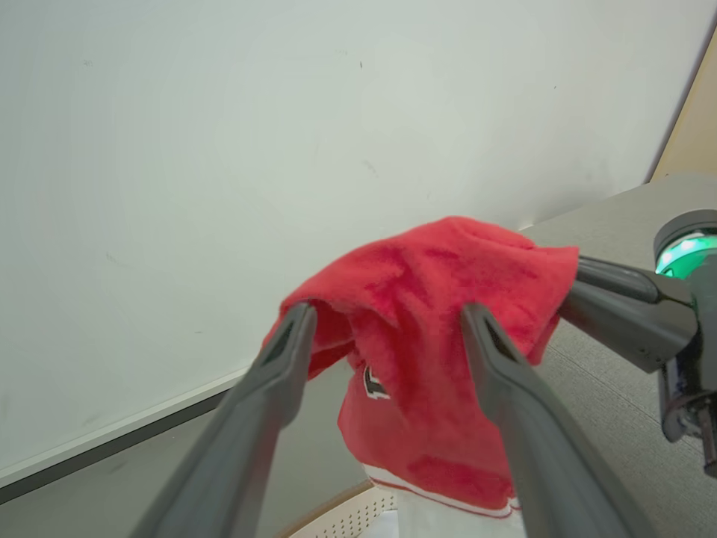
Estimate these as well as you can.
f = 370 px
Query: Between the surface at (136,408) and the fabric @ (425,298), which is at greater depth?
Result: The surface at (136,408).
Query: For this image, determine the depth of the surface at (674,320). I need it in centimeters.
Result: 12.8 centimeters.
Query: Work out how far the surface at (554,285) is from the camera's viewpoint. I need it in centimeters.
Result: 12.1 centimeters.
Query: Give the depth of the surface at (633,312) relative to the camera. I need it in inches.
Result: 5.2 inches.
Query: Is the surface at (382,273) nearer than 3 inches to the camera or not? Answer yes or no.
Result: No.
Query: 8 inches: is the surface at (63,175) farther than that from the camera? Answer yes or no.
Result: Yes.
